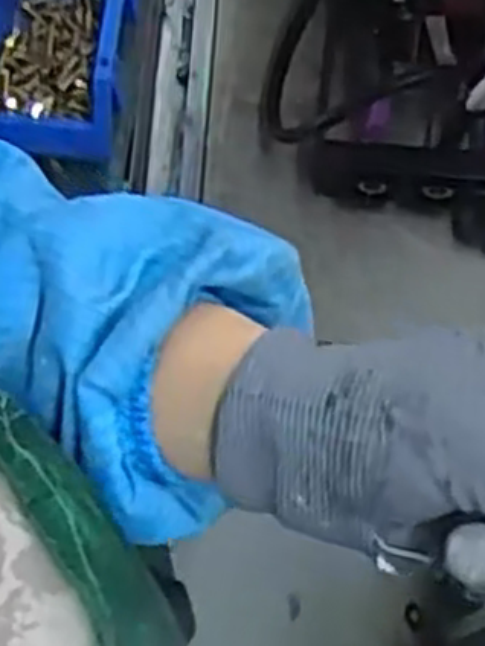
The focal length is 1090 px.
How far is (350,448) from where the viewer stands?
31.1 cm

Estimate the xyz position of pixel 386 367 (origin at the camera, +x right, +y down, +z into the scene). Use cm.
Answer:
(4.3, 1.3, 31.9)

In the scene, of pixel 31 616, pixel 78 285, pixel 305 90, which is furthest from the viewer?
pixel 305 90

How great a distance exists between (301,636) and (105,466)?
1.283 feet

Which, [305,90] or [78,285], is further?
[305,90]

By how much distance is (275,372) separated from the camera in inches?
13.02

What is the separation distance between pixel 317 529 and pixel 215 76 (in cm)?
54.3

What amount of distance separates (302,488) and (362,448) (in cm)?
3.0

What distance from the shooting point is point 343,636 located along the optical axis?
0.691m

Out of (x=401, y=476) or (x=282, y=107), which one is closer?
(x=401, y=476)

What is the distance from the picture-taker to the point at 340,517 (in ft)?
1.078

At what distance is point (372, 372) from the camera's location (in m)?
0.319

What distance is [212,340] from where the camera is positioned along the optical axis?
0.367 metres

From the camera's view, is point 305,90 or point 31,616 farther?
point 305,90

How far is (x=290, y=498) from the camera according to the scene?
336 millimetres

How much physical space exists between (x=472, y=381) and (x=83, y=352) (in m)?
0.123

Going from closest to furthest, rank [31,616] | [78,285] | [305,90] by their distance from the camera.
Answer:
[31,616] < [78,285] < [305,90]

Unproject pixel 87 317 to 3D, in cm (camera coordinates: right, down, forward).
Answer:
(-4.9, -0.2, 35.1)

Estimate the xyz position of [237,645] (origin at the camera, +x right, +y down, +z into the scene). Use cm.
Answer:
(-0.3, 21.0, 71.5)

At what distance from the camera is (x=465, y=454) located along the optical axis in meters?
0.300

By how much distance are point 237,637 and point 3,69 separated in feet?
1.406

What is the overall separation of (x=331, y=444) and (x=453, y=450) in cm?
3.6

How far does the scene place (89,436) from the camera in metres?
0.350
